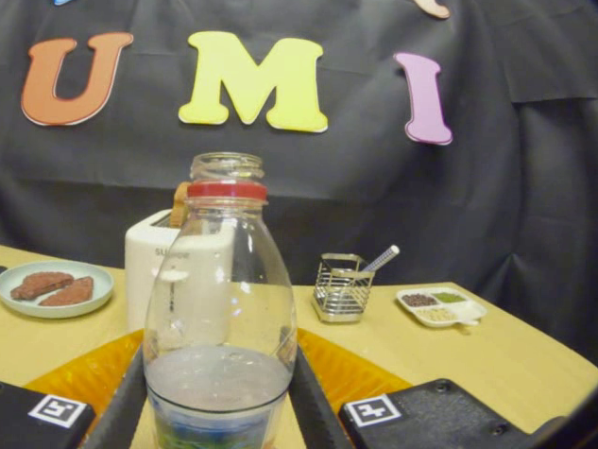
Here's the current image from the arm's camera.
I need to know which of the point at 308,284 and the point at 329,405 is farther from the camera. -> It would be the point at 308,284.
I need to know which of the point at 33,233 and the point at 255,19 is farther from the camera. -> It would be the point at 255,19.
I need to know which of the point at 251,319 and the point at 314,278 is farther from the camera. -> It would be the point at 314,278.
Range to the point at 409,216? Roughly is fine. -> About 76 centimetres.
